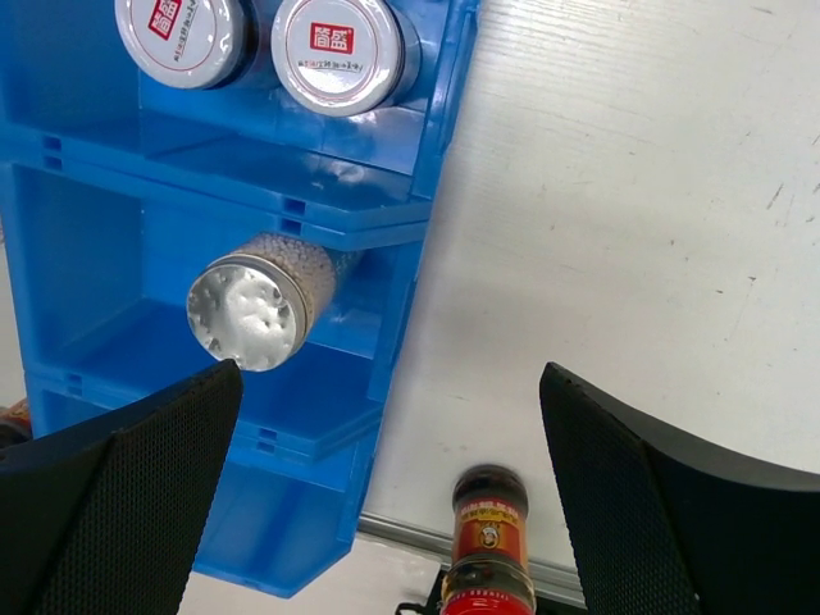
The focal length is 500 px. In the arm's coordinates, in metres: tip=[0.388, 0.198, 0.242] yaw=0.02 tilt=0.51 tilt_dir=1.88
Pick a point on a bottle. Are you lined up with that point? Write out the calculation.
Bottle: pixel (488, 577)
Spot straight below the gripper: (454, 214)
Gap right in the image: about 0.042 m
Gap up in the image: about -0.222 m
Image right, in the arm's axes = (cos(yaw), sin(yaw)) = (cos(0.02), sin(0.02)) = (1.000, 0.020)
Image up, in the arm's axes = (-sin(yaw), cos(yaw)) = (-0.020, 1.000)
Move = gap right * image right + gap up * image up = 0.042 * (1.000, 0.020) + (-0.222) * (-0.020, 1.000) = (0.046, -0.221) m
Target = tip + move = (0.388, 0.198) + (0.046, -0.221) = (0.434, -0.023) m
Length of the move = sqrt(0.046^2 + (-0.221)^2) = 0.226 m
Lined up (within 0.02 m)? 0.226 >= 0.02, so no
